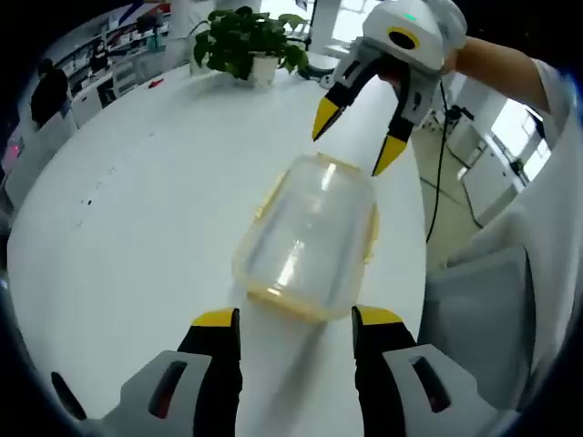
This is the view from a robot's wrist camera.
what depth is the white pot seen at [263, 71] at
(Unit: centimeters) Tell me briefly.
Somewhere near 43.8 cm.
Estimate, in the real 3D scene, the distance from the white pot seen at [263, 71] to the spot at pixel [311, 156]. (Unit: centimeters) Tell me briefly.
Approximately 35.2 cm.
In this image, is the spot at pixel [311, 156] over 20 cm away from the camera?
Yes.
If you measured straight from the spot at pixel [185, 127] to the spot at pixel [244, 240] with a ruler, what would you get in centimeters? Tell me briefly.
Best guess: 31.6 cm.
